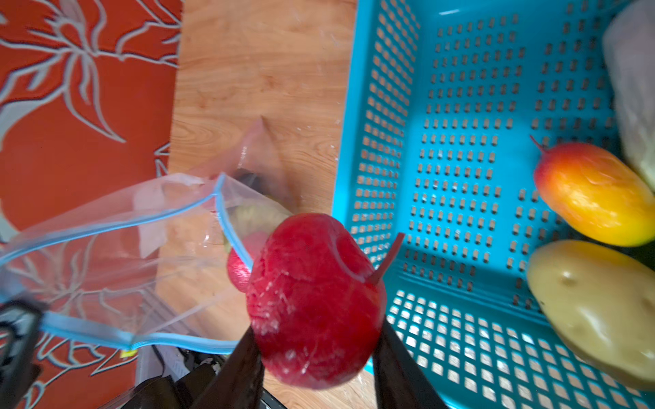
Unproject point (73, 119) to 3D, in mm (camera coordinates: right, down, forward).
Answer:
(-469, -139, 436)

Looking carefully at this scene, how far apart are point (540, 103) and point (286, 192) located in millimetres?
303

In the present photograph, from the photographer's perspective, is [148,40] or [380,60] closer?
[380,60]

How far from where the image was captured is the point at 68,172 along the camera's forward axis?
1.461ft

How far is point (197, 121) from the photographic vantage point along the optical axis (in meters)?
0.479

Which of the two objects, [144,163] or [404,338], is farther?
[144,163]

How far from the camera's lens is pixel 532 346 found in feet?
0.619

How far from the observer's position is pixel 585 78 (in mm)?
192

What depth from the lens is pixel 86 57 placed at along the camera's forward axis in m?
0.435

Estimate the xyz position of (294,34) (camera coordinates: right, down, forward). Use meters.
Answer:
(-0.038, -0.233, 0.350)

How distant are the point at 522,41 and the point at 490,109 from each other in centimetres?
5.9

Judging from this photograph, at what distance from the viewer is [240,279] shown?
0.752 ft

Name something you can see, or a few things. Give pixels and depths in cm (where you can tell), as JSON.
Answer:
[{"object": "yellowish slider", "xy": [128, 353]}, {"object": "red radish", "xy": [312, 300], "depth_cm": 7.1}]

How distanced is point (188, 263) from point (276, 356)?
0.510m

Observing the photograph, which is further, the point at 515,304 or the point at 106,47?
the point at 106,47

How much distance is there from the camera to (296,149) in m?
0.350

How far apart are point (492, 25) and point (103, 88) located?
653mm

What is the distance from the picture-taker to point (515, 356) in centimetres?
18.1
